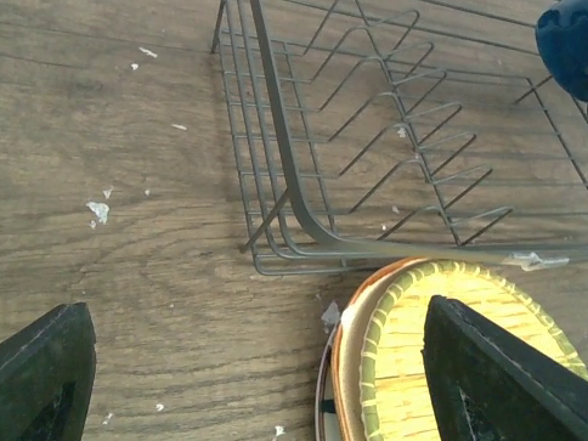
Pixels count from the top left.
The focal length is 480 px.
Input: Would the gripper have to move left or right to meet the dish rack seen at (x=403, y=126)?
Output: My answer: right.
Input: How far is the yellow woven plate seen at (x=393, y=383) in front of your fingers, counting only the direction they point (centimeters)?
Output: Roughly 11.4 centimeters ahead of the tips.
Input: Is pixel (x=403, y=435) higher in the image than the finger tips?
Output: No.
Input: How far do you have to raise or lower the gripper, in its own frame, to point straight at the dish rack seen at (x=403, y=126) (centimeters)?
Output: The TCP, moving up or down in the tool frame to center on the dish rack seen at (x=403, y=126), needs to go 8.6 centimeters down.
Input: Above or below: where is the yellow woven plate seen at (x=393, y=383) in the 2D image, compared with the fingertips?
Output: In the 2D image, the yellow woven plate seen at (x=393, y=383) is below the fingertips.
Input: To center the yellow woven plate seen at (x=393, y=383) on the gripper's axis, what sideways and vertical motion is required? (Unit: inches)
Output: Aligning the claw with the yellow woven plate seen at (x=393, y=383) in the gripper's own frame takes 3.0 inches to the right and 6.1 inches down.
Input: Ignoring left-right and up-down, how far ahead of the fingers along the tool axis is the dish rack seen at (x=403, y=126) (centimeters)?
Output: That'd be 33.2 centimeters.
